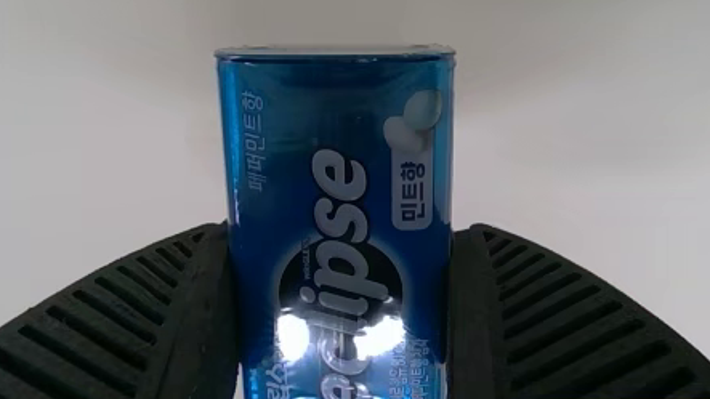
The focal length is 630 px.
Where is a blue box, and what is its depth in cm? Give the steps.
Location: (337, 137)
Edge pixels: (231, 254), (449, 252)
Span in pixels = sqrt((449 - 231)^2 + (254 - 252)^2) = 218 px
True span ≈ 3.7 cm
Distance from the camera = focal length * true span / span in pixels = 630 * 3.7 / 218 = 10.7 cm
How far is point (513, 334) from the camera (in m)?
0.09
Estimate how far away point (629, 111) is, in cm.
17.1
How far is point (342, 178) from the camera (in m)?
0.10
